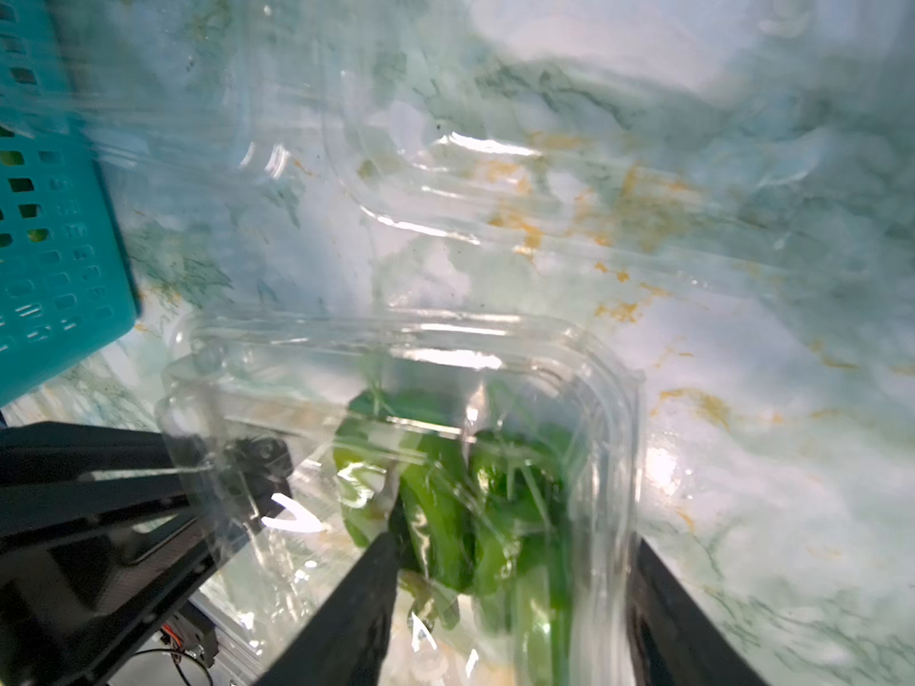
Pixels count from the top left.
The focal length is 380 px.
how far to strafe and how far to raise or lower to aim at the teal basket near [50, 306]
[millimeters]
left: 212mm; up: 19mm
Along the approach direction, how far is the teal basket near [50, 306] past the fingertips? [millimeters]
104mm
